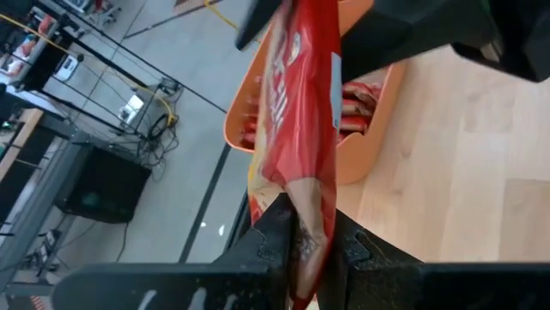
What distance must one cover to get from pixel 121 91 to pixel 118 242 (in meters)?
1.487

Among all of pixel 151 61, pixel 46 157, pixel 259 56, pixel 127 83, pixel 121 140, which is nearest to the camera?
pixel 259 56

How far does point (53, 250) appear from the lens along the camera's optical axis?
7.659 ft

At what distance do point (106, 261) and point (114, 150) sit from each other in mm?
869

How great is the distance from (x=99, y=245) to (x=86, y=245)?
237 mm

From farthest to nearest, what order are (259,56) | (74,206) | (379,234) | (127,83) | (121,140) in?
(127,83) → (121,140) → (74,206) → (259,56) → (379,234)

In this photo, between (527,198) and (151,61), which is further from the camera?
(151,61)

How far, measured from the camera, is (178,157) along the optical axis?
217.7 cm

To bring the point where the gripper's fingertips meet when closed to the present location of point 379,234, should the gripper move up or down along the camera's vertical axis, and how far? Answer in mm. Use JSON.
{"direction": "down", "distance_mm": 69}

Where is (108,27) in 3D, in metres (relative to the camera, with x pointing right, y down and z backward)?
(-2.584, -1.986, -4.223)

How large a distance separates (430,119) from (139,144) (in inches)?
98.95

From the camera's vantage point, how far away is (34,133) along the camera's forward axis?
196.3 cm

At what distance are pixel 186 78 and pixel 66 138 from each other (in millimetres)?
1097

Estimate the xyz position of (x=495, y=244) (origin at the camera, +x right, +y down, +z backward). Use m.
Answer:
(0.203, 0.081, -0.255)

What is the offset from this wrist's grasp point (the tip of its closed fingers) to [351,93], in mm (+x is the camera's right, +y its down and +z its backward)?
(70, -88, -187)

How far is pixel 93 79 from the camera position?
2.860m

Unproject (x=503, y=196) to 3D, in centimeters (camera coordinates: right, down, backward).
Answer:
(21.9, 3.8, -26.7)

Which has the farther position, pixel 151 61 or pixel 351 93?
pixel 151 61

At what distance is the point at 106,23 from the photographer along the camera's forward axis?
407.7 cm

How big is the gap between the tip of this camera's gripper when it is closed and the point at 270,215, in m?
0.031

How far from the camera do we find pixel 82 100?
2.624 metres

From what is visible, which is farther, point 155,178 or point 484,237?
point 155,178

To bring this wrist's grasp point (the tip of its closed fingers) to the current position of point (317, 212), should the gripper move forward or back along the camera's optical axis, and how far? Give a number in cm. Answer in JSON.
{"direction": "back", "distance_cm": 3.5}

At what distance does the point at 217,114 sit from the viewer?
2103 millimetres

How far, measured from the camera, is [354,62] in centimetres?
11.0

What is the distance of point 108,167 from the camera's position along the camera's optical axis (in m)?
2.026

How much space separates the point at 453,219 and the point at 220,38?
2687 mm
